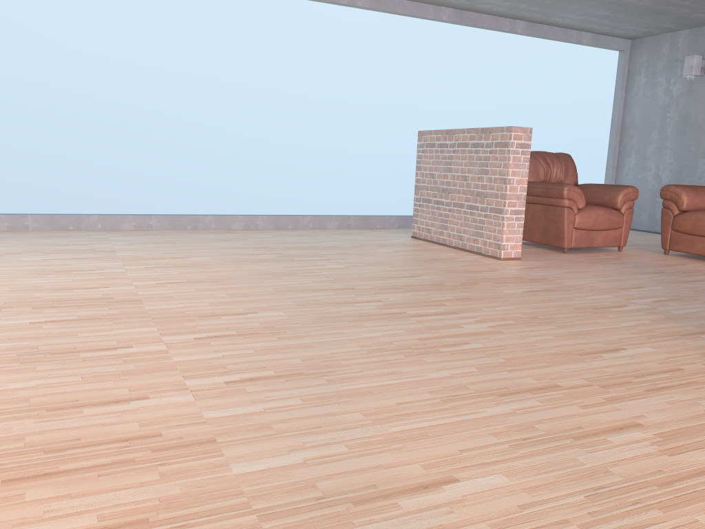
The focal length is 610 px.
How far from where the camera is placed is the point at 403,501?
134 cm

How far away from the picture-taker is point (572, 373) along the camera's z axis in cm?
224

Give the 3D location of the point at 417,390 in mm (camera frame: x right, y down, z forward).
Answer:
(213, 413, 1996)

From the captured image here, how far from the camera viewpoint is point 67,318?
2.66 meters

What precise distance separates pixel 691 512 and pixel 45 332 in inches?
89.7

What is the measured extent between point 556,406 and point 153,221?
15.7ft

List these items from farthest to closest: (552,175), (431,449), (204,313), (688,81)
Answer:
(688,81)
(552,175)
(204,313)
(431,449)

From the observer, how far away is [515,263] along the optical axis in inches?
189

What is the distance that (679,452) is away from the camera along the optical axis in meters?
1.63

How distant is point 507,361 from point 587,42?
22.0ft

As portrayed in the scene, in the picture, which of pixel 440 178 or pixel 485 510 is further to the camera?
pixel 440 178

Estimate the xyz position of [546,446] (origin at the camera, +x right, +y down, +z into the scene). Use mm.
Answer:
(521, 487, 1634)

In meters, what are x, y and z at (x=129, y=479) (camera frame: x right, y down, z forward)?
(-0.50, 0.48, 1.38)

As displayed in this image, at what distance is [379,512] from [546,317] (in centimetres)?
201

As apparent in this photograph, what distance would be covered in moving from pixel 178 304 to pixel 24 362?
0.95 m

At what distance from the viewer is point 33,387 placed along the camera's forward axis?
1879 millimetres

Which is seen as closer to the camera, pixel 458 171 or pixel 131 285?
pixel 131 285

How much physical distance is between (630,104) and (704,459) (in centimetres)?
751

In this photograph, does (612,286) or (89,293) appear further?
(612,286)

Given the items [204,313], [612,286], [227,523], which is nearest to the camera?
[227,523]

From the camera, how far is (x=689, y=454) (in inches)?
64.1

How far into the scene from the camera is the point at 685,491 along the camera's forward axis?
1.43 m

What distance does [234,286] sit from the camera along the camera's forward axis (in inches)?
137
